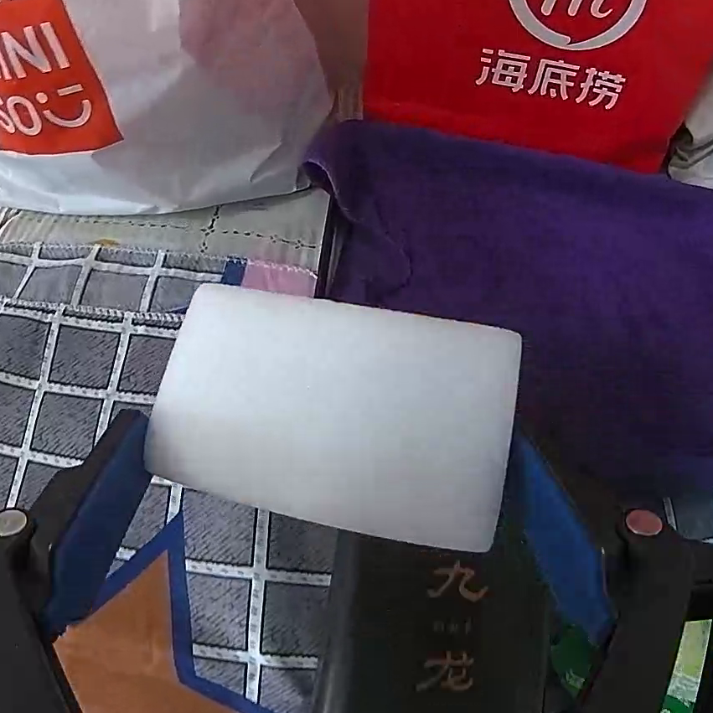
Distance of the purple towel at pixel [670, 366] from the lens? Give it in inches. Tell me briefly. 10.2in, roughly.
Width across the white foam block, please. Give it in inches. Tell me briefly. Looks like 1.9in.
